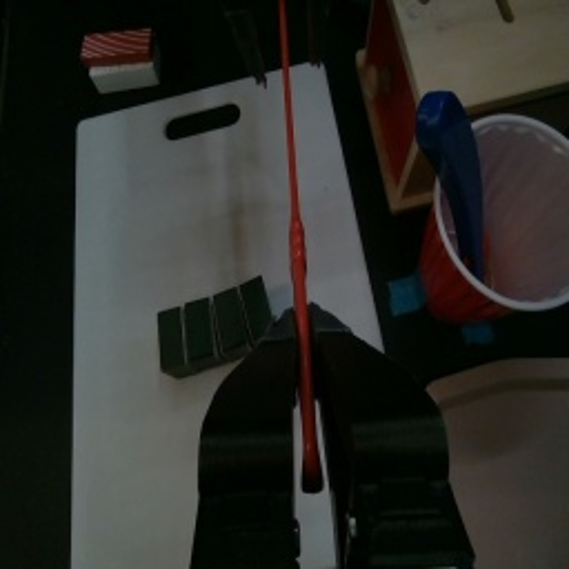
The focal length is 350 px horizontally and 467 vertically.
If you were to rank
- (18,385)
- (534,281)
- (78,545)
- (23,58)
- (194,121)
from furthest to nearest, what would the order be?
(23,58)
(194,121)
(18,385)
(78,545)
(534,281)

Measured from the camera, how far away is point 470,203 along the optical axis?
0.22m

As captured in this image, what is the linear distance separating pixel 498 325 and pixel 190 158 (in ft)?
1.05

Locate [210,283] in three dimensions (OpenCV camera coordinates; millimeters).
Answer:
(-72, -1, 327)

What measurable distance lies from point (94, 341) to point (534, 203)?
36.8cm

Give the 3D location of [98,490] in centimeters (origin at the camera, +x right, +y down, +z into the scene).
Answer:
(-15.6, 12.7, 28.5)

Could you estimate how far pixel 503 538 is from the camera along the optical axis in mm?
256

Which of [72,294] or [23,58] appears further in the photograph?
[23,58]

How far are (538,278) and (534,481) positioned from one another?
0.12 m

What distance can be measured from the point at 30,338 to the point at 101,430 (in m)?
0.10

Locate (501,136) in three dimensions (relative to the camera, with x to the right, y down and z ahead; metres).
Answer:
(0.143, -0.074, 0.229)

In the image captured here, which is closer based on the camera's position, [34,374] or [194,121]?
[34,374]

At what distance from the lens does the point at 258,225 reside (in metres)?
0.34

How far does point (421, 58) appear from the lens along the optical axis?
0.787 feet

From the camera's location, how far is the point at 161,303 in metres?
0.32

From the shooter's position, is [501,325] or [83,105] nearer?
[501,325]

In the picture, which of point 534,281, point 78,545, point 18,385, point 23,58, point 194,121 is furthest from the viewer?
point 23,58

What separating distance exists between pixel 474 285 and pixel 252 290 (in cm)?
15.8

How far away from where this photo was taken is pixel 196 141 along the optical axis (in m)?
0.37

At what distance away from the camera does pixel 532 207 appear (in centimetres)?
24.2

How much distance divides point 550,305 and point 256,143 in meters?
0.28

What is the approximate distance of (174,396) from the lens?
30.1cm

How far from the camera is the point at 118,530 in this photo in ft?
0.91
